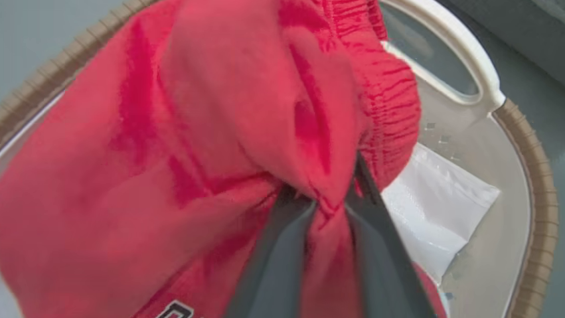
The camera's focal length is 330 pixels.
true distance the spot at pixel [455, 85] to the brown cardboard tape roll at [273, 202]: brown cardboard tape roll not visible
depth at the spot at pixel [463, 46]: 14.7 cm
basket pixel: [532, 175]
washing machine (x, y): no washing machine in this image
